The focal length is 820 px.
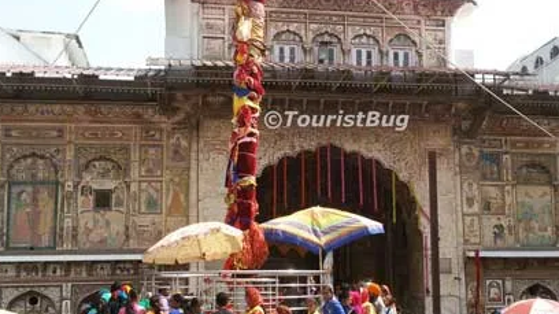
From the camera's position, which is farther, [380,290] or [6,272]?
[6,272]

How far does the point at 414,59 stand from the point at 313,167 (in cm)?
436

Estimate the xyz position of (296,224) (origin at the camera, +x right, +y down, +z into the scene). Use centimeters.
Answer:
(29, 112, 1368)

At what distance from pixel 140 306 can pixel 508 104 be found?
12.9 metres

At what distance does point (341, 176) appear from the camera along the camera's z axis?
75.0ft

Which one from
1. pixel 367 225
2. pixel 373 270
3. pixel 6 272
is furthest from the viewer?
pixel 373 270

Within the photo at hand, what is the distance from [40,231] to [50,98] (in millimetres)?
3281

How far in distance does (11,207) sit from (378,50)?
34.1 ft

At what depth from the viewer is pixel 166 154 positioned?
20.8 m

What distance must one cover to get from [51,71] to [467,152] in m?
10.9

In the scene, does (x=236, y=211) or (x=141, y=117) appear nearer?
(x=236, y=211)

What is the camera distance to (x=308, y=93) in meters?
20.6

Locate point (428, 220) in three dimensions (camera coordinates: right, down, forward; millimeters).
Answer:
(3848, 1631, 21111)

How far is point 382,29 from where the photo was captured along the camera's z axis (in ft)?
73.8

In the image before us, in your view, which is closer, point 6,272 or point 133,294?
point 133,294

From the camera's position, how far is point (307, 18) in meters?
22.2

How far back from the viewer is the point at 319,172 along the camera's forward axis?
77.6 feet

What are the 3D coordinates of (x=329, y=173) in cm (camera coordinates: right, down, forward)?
(130, 43, 2123)

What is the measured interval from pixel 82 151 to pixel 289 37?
6.20 m

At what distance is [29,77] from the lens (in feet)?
65.4

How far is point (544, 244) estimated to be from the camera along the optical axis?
2155 centimetres

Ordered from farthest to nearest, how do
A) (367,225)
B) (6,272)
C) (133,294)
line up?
(6,272), (367,225), (133,294)

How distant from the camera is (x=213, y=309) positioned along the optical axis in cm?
1348
